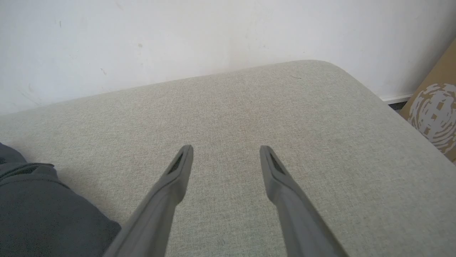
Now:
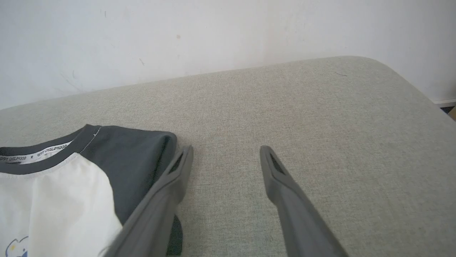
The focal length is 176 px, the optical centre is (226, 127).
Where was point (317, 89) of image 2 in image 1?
[273, 92]
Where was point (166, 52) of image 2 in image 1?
[129, 61]
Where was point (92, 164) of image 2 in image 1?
moved
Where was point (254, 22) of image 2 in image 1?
[215, 30]
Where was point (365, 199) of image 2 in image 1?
[313, 194]
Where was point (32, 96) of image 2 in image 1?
out of view
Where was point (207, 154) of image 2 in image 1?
[162, 162]
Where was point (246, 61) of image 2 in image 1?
[212, 68]
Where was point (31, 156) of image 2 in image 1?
out of view
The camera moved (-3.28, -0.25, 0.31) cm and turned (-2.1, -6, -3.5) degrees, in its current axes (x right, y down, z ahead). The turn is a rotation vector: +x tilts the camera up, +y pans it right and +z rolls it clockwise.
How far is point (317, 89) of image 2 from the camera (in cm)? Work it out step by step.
Match in image 1: (273, 92)
Lens distortion: small
With the camera's turn undone = (273, 92) rotated by (2.1, 6, 3.5) degrees = (296, 88)
Parallax in x = 296 - 317 = -21 px
Pixels from centre = 296 - 226 = 70 px
Depth = (focal length × move right - pixels from centre × move ahead) / parallax = (176 × (-3.28) - 70 × 0.31) / (-21) = (-577.28 - 21.7) / (-21) = -598.98 / (-21) = 28.5 cm
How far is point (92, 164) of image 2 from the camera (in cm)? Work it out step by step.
Match in image 1: it moved, so can't triangulate
Estimated depth ≈ 22.5 cm
